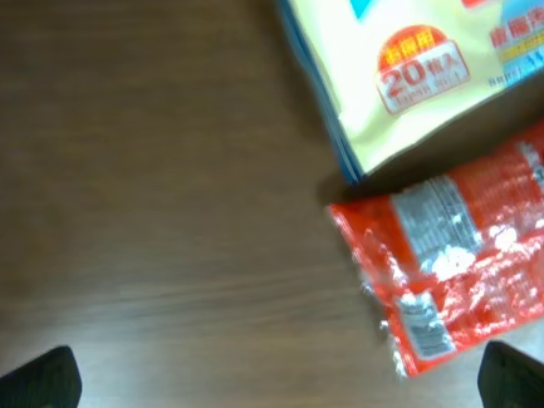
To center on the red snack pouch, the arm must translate right.
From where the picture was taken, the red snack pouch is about 199 millimetres away.
